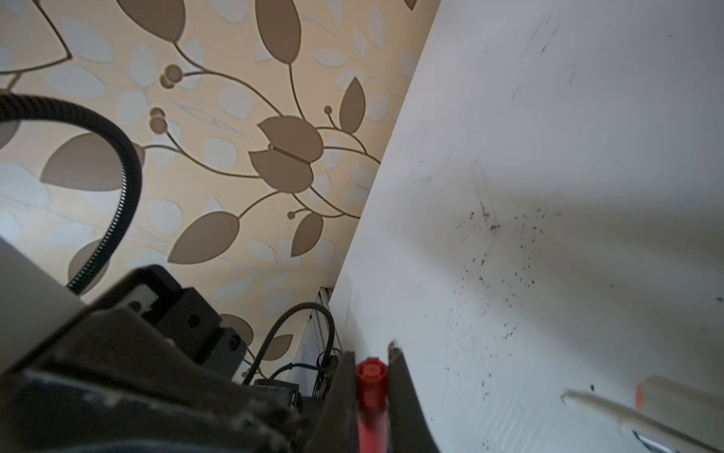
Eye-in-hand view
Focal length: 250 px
Q1. Estimate depth: the spot at column 557, row 414. Answer in a sentence.
A1. Measured from the camera, the spot at column 557, row 414 is 15.0 centimeters away.

Q2. Of the spot at column 548, row 117 and the spot at column 522, row 421, which has the smaller depth? Answer in a sentence.
A2. Of the spot at column 522, row 421 and the spot at column 548, row 117, the one nearer the lens is the spot at column 522, row 421.

Q3. Give me the direct distance from the spot at column 148, row 16 to the spot at column 557, row 414. Answer in a sentence.
A3. The spot at column 557, row 414 lies at a distance from the spot at column 148, row 16 of about 71.2 centimeters.

Q4. Which of the spot at column 664, row 108 or the spot at column 148, row 16 is the shorter distance from the camera? Answer in a sentence.
A4. Comparing the spot at column 664, row 108 and the spot at column 148, row 16, the smaller distance from the camera belongs to the spot at column 664, row 108.

Q5. What is the distance between the camera and the spot at column 575, row 421? Answer in a sentence.
A5. The distance from the camera to the spot at column 575, row 421 comes out to 14.2 centimeters.

Q6. distance camera the spot at column 668, row 149
Answer in a sentence.
A6. Along the camera's viewing axis, the spot at column 668, row 149 is 14.2 centimeters out.

